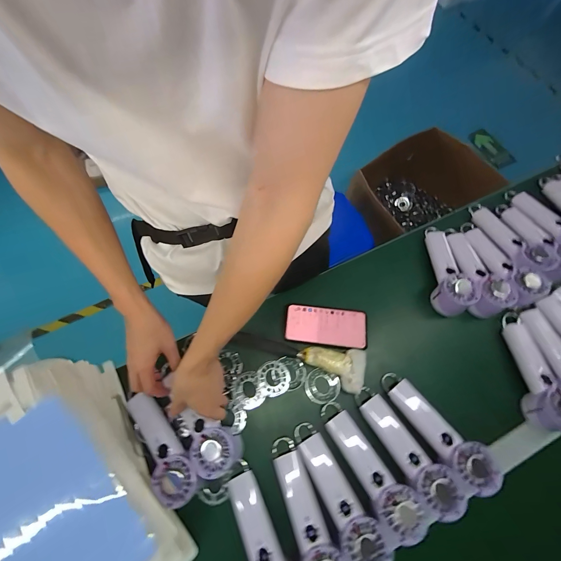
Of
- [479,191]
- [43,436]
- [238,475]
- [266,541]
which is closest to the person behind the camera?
[43,436]

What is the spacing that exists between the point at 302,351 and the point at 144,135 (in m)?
0.425

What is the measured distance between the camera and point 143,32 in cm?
16.0

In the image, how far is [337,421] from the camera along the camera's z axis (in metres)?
0.501

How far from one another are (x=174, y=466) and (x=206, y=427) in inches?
2.53

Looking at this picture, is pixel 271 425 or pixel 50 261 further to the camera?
pixel 50 261

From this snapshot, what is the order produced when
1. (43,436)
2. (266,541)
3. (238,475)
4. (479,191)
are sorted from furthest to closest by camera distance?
(479,191)
(238,475)
(266,541)
(43,436)

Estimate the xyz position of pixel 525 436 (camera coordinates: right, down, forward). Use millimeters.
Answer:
(406, 257, 514)

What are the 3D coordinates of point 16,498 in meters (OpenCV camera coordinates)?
(-0.321, 0.263, 0.345)

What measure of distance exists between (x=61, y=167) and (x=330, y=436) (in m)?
0.551

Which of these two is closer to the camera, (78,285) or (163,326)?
(163,326)

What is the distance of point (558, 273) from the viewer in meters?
0.606

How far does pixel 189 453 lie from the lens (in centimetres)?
43.3

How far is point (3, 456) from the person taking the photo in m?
0.360

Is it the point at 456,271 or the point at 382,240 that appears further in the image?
the point at 382,240

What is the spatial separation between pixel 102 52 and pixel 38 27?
0.105ft

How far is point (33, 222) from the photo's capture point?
2.057m

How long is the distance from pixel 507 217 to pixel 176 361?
75.0cm

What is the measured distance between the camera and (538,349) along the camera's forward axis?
1.814 ft

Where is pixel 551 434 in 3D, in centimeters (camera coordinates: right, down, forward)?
(43.8, 24.7, 50.2)

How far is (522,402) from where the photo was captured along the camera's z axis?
525 mm

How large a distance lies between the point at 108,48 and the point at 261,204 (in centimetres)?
14.5

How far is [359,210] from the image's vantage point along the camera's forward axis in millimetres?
1043
